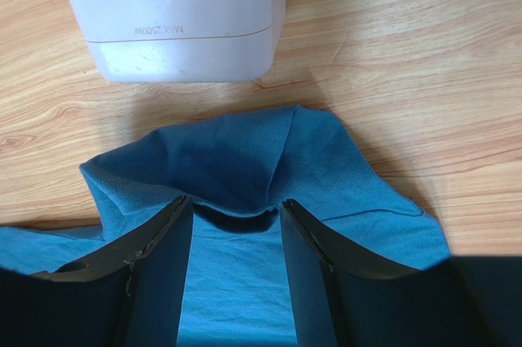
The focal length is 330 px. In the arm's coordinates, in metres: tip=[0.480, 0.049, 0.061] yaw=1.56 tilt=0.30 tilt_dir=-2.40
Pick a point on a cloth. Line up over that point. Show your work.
Cloth: at (252, 159)
Where the gripper would land: (244, 166)
Error right in the image: about 0.004 m
Error up in the image: about 0.004 m
Image right, in the arm's axes = (cos(yaw), sin(yaw)) = (cos(1.56), sin(1.56)) = (0.011, 1.000)
Image up, in the arm's axes = (-sin(yaw), cos(yaw)) = (-1.000, 0.011)
Move = error right * image right + error up * image up = 0.004 * (0.011, 1.000) + 0.004 * (-1.000, 0.011) = (-0.004, 0.004) m
Target = tip + move = (0.480, 0.049) + (-0.004, 0.004) = (0.476, 0.053) m
Distance to move = sqrt((-0.004)^2 + 0.004^2) = 0.006 m
Lined up before moving (within 0.02 m)? 0.006 < 0.02, so yes
